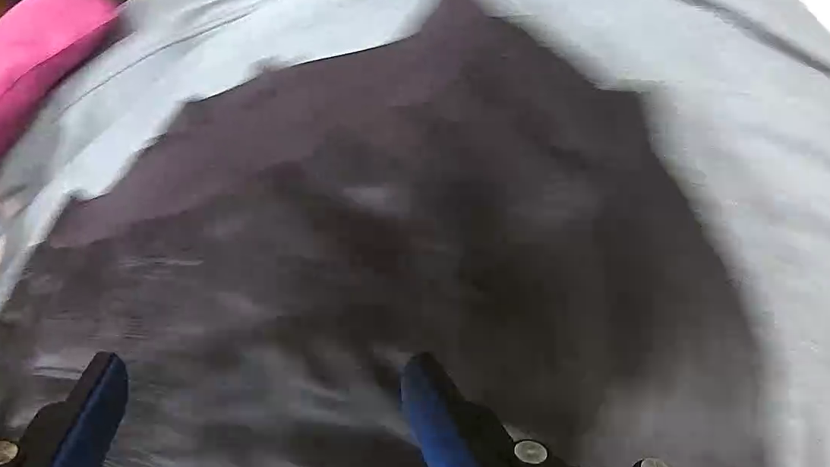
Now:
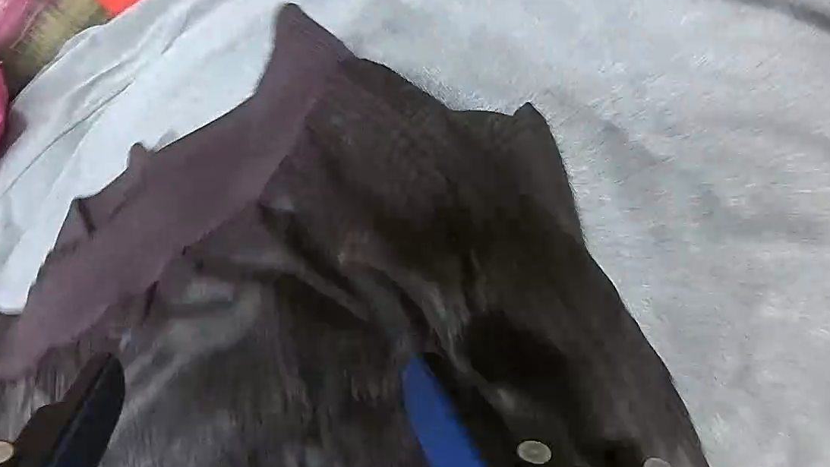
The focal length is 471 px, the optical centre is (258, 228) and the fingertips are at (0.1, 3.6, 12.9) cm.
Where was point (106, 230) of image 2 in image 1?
[214, 129]
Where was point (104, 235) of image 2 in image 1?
[210, 134]
